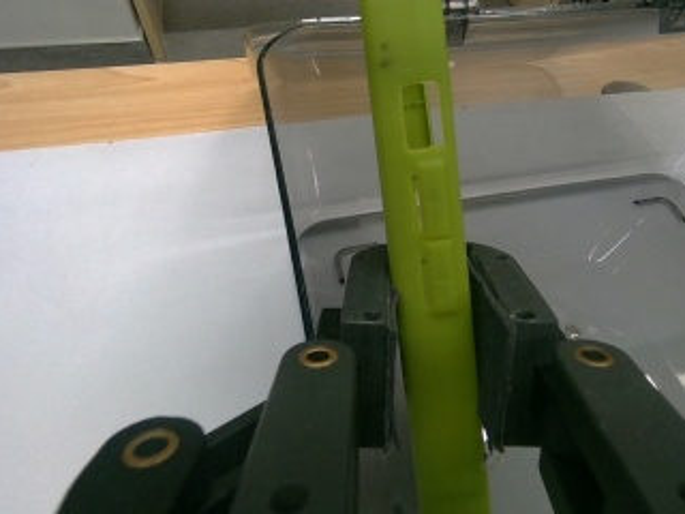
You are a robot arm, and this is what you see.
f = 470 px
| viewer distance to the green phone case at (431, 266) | 9.0 cm |
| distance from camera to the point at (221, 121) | 29.3 cm |
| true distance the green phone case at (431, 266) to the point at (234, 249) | 14.6 cm |
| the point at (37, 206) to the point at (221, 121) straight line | 11.1 cm |
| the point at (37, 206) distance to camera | 23.1 cm |
